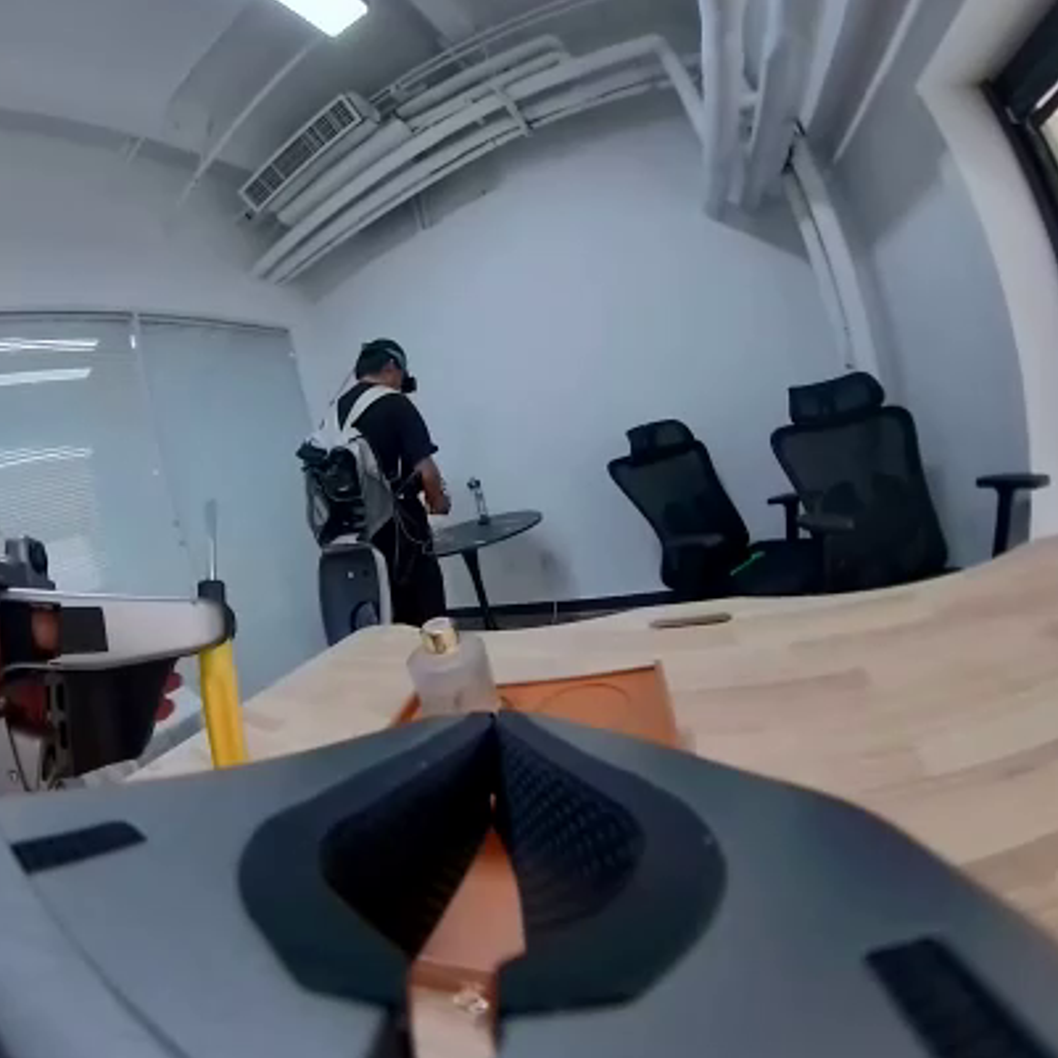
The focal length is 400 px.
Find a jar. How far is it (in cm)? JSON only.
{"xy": [447, 668], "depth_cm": 30.1}
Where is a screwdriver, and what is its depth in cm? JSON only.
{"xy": [217, 700], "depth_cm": 15.7}
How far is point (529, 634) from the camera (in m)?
0.643
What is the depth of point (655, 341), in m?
1.796
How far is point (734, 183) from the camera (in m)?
1.307
